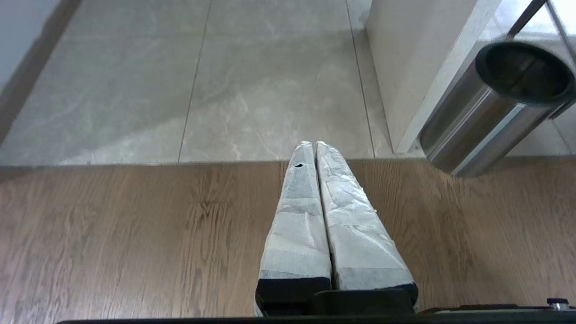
Question: What distance separates the wood floor @ 135,233 from the camera?
Answer: 80.3 centimeters

Question: Between the spot at pixel 447,251 and the spot at pixel 157,47, which is further from where the shot was taken?
Answer: the spot at pixel 157,47

Question: How far is the wood floor @ 135,233 located from the spot at pixel 466,225?
Answer: 91.2 centimeters

Question: What distance separates the spot at pixel 271,119 from the camera?
Answer: 98.5 centimeters

Question: How far does the camera sit from the spot at pixel 466,225?
Answer: 80.0 centimeters

